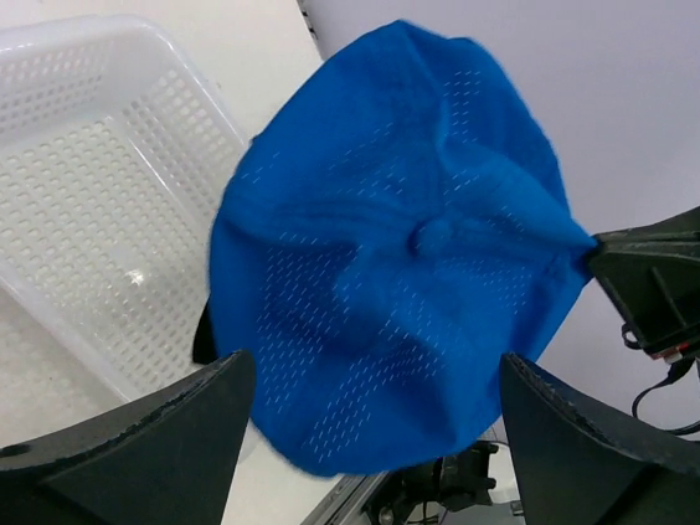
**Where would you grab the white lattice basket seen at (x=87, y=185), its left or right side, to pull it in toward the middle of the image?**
right

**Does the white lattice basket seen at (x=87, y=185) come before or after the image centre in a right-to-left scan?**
after

